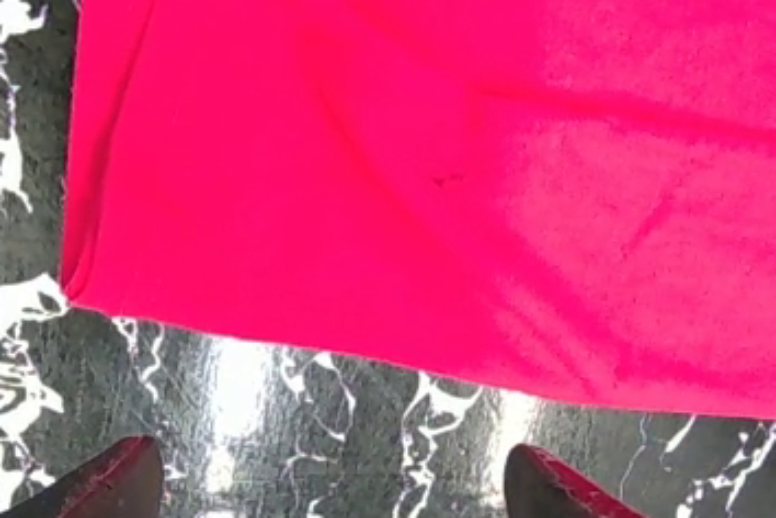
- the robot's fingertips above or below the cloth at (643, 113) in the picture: Below.
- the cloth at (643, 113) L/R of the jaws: Right.
